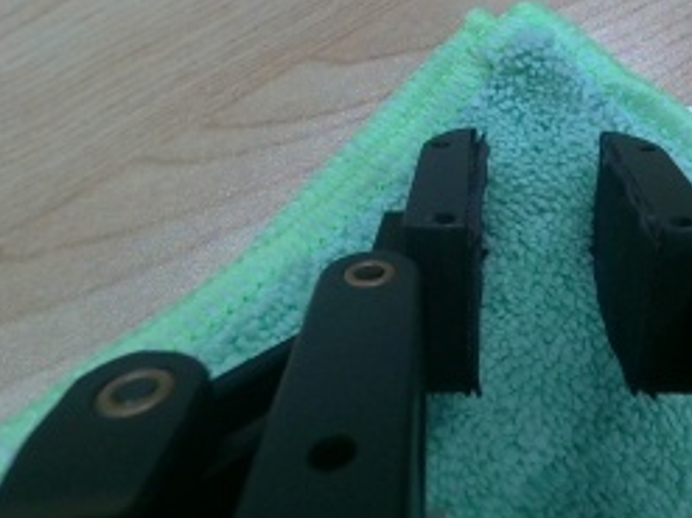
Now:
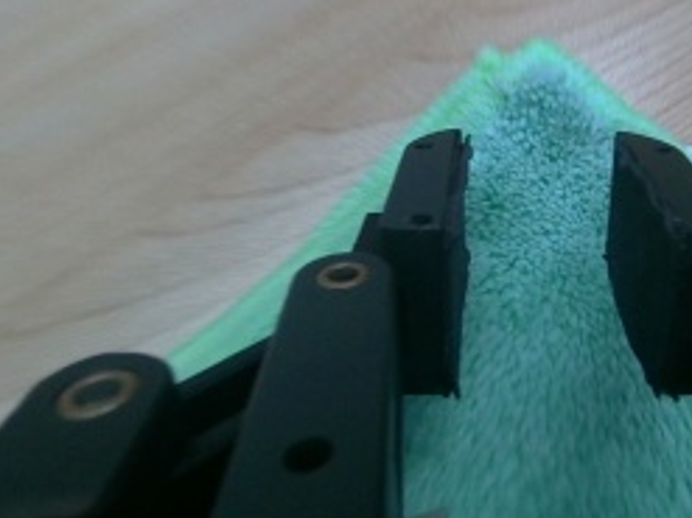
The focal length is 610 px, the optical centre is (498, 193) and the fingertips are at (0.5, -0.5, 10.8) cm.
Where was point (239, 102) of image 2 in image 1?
[250, 29]
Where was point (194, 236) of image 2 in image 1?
[200, 165]
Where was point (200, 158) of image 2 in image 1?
[208, 86]
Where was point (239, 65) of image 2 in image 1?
out of view
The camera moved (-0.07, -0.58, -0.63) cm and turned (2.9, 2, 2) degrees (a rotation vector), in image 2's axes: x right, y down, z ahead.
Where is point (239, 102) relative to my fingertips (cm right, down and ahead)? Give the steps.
Match in image 1: (250, 29)
Lens distortion: small
Without the rotation = (250, 29) rotated by (-2.9, -2, -2) degrees = (223, 69)
Disparity in y = 69 − 102 = -33 px
Pixels from centre = 69 − 193 = -124 px
Depth = (focal length × move down − pixels from centre × move ahead) / disparity = (610 × (-0.58) − (-124) × (-0.63)) / (-33) = (-353.8 − 78.12) / (-33) = -431.92 / (-33) = 13.1 cm
Right of the camera = (x − centre x) × depth / focal length = (239 − 498) × 13.1 / 610 = -5.6 cm
Down from the camera = (y − centre y) × depth / focal length = (102 − 193) × 13.1 / 610 = -2.0 cm
Offset = (right, down, depth) − fingertips = (-5.6, -2.0, 13.1) − (0.5, -0.5, 10.8) = (-6.1, -1.5, 2.3) cm
Would closing now pinch that exact spot? no
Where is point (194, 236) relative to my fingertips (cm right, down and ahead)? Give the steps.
Match in image 1: (200, 165)
Lens distortion: small
Without the rotation = (200, 165) rotated by (-2.9, -2, -2) degrees = (173, 207)
Disparity in y = 207 − 236 = -29 px
Pixels from centre = 207 − 193 = 14 px
Depth = (focal length × move down − pixels from centre × move ahead) / disparity = (610 × (-0.58) − 14 × (-0.63)) / (-29) = (-353.8 − (-8.82)) / (-29) = -344.98 / (-29) = 11.9 cm
Right of the camera = (x − centre x) × depth / focal length = (194 − 498) × 11.9 / 610 = -5.9 cm
Down from the camera = (y − centre y) × depth / focal length = (236 − 193) × 11.9 / 610 = 0.8 cm
Offset = (right, down, depth) − fingertips = (-5.9, 0.8, 11.9) − (0.5, -0.5, 10.8) = (-6.4, 1.3, 1.1) cm
Would closing now pinch that exact spot? no
